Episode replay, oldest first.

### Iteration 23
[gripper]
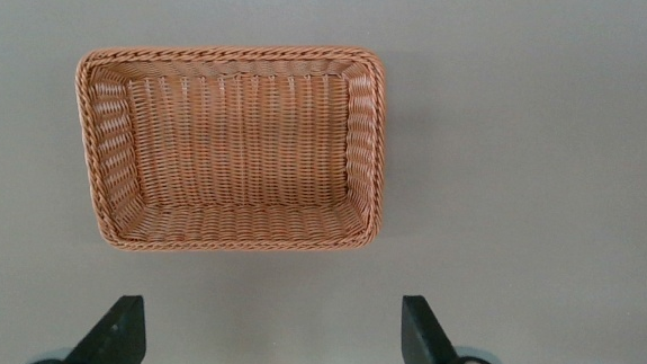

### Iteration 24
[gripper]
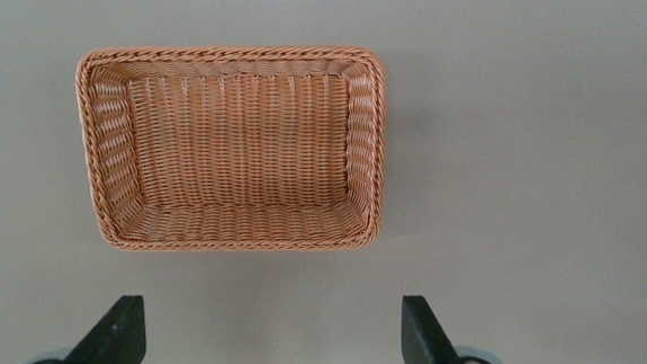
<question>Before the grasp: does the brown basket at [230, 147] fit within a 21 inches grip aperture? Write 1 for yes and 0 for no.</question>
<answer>1</answer>
